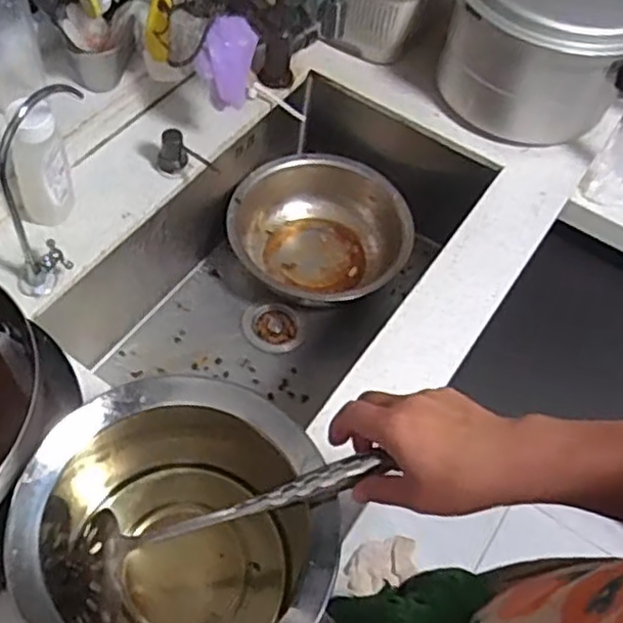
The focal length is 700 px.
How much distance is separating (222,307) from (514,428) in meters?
0.692

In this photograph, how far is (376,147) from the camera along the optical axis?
120.9cm

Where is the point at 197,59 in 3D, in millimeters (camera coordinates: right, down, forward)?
(-147, -324, 891)

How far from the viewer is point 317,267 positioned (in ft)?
3.943

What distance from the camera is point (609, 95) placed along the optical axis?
0.987 metres

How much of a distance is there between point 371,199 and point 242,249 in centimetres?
23.8

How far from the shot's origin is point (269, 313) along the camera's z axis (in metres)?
1.136

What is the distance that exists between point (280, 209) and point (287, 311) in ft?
0.646

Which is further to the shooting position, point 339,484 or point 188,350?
point 188,350

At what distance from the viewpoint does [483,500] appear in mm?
498

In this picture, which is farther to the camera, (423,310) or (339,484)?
(423,310)

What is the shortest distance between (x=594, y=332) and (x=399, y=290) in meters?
0.327

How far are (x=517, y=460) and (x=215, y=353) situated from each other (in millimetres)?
658

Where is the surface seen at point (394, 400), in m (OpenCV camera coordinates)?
(0.063, 0.068, 0.547)

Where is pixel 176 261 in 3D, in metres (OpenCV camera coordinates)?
(-0.221, -0.082, 1.131)

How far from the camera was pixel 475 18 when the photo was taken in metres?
0.956

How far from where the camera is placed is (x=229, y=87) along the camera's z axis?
90.7cm

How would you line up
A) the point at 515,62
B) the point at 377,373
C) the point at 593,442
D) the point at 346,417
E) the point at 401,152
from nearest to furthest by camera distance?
the point at 593,442
the point at 346,417
the point at 377,373
the point at 515,62
the point at 401,152

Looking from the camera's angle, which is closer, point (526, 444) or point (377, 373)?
point (526, 444)

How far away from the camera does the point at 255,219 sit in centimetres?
120.9

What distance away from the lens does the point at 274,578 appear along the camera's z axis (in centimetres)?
70.2

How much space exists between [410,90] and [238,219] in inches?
13.56

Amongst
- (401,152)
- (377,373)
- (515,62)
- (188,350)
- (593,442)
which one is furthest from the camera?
(401,152)
